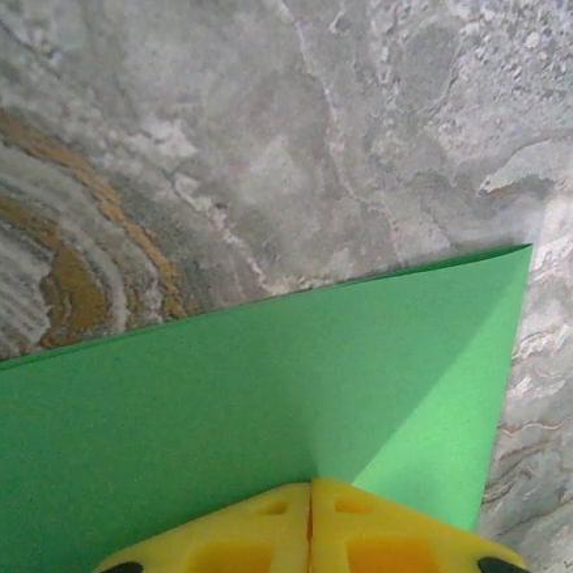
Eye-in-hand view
1. How far does the green paper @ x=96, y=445 lie from the point of view of this shot, in centimeters? Round it.
6cm.
2. Which direction and how far sideways to align the fingertips with the green paper, in centimeters? Round it.
3cm to the left, approximately.
3. In the wrist-mounted camera's picture, how far above or below the tool's aim does the green paper appear, in centimeters? Round it.
It's 3cm up.
